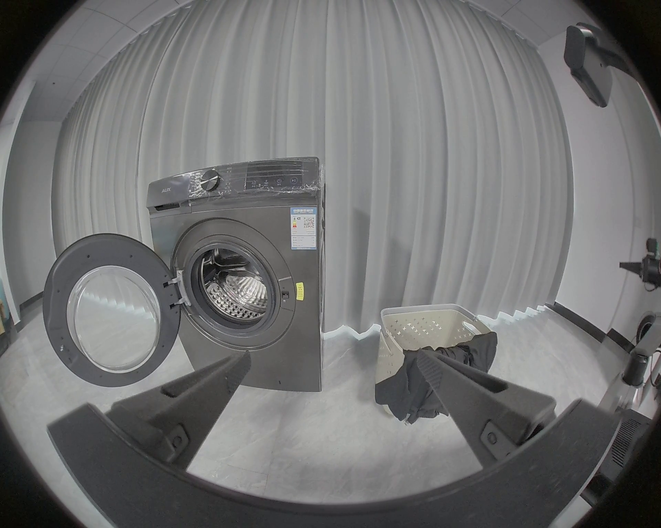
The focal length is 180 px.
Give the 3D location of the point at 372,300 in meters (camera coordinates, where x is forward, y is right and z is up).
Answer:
(1.016, 0.246, -0.220)

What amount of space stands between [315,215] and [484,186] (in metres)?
1.015

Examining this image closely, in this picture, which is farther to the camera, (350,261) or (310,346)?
(350,261)

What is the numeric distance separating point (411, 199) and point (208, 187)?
33.94 inches

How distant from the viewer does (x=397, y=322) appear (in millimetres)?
679

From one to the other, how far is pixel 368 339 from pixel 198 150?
1.527 meters

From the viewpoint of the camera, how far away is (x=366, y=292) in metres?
0.971

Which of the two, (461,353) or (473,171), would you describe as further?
(473,171)

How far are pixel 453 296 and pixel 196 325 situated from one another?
1.340 meters

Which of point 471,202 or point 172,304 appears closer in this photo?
point 172,304

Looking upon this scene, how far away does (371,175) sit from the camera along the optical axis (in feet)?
2.590

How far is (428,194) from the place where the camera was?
0.831 metres

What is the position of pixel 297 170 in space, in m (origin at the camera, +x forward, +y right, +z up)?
(0.421, -0.085, 0.237)

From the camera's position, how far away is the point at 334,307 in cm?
102.6

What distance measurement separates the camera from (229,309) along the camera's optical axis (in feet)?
2.196

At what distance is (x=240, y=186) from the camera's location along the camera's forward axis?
0.423m

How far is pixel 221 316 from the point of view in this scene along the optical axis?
60.9cm

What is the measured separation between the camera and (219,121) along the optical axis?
0.727 meters

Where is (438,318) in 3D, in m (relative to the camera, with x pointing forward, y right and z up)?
(0.680, 0.462, -0.236)

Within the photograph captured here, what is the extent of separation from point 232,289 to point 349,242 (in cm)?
64.6

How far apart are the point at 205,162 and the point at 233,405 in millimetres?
1265
